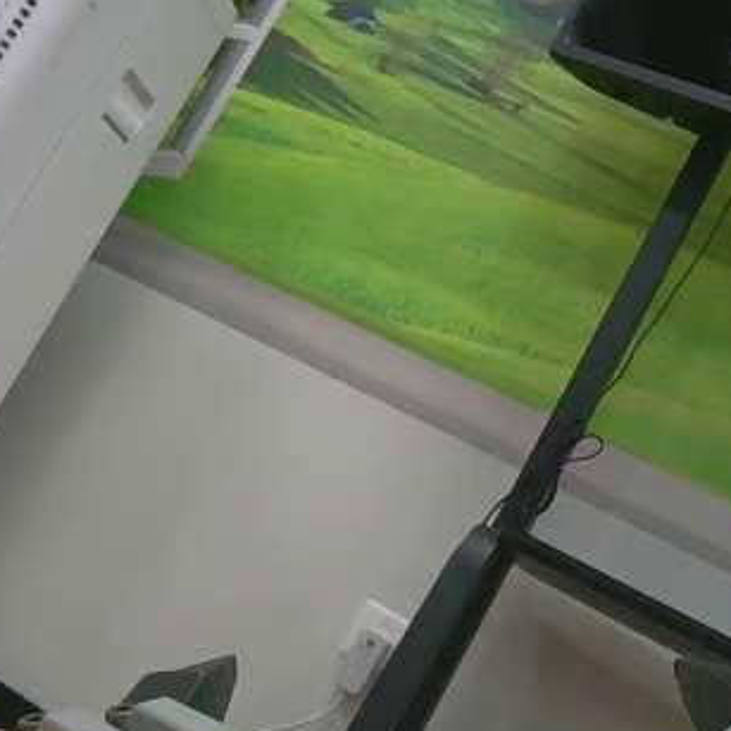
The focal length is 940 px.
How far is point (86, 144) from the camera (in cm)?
114.6
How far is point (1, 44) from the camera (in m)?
1.004
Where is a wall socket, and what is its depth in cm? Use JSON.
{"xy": [363, 655], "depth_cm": 124.3}
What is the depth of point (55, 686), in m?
1.358
